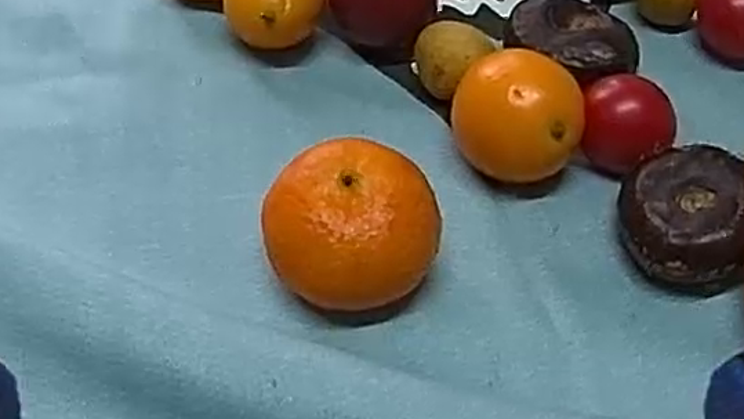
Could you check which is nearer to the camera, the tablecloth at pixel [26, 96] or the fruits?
The fruits.
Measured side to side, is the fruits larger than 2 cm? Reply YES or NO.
YES.
